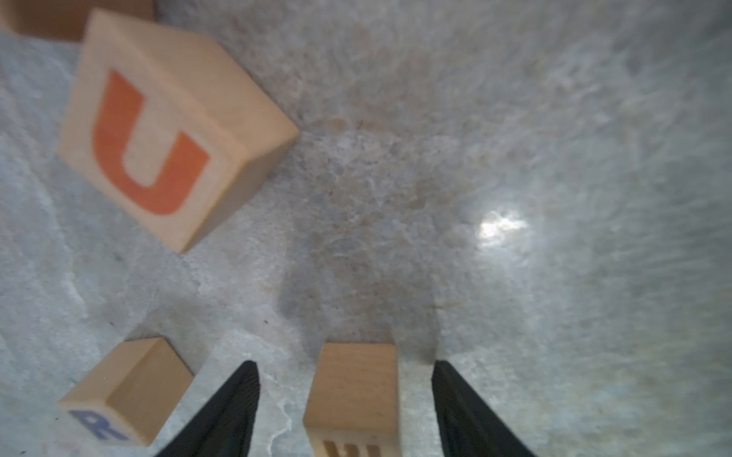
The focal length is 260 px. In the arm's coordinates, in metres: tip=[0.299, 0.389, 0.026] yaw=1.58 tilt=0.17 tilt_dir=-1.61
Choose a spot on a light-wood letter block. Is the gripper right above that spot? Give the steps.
Light-wood letter block: pixel (353, 387)
Spot straight below the gripper: (351, 374)
Offset right in the picture ≈ 0.002 m
Offset up in the picture ≈ 0.003 m
Picture right, in the arm's axes = (cos(yaw), sin(yaw)) = (cos(1.58), sin(1.58)) = (-0.009, 1.000)
Picture up, in the arm's axes = (-sin(yaw), cos(yaw)) = (-1.000, -0.009)
Move = offset right * picture right + offset up * picture up = 0.002 * (-0.009, 1.000) + 0.003 * (-1.000, -0.009) = (-0.003, 0.002) m
New position = tip + move = (0.299, 0.389) + (-0.003, 0.002) = (0.296, 0.391) m
Distance to move = sqrt((-0.003)^2 + 0.002^2) = 0.004 m
Lined up (within 0.02 m)? 0.004 < 0.02, so yes
